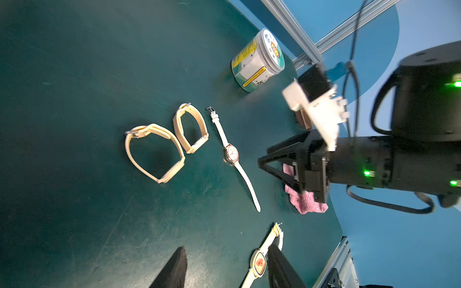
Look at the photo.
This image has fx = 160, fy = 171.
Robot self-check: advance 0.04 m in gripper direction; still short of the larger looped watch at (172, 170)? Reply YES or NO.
YES

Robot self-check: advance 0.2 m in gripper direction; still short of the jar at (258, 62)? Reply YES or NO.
YES

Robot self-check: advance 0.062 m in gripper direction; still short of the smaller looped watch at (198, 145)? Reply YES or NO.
YES

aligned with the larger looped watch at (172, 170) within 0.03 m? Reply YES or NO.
NO

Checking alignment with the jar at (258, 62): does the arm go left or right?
right

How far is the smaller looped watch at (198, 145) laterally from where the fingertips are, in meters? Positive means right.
-0.039

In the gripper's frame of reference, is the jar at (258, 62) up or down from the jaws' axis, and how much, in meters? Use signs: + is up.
0.099

